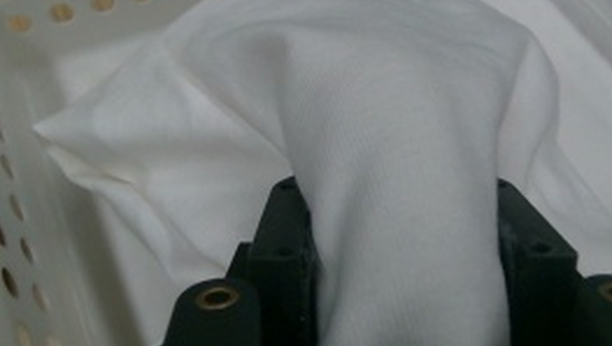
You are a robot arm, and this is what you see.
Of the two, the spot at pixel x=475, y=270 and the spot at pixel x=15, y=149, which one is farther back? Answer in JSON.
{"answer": "spot at pixel x=15, y=149"}
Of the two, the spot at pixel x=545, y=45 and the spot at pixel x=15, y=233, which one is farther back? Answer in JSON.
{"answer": "spot at pixel x=545, y=45"}
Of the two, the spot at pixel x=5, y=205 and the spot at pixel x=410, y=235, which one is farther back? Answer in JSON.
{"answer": "spot at pixel x=5, y=205"}
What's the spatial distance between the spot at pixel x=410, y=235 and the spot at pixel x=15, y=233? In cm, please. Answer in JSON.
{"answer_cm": 12.2}
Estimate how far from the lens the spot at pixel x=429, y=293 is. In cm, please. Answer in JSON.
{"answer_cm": 7.0}
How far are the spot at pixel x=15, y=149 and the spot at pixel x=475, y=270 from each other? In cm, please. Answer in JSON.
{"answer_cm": 16.1}
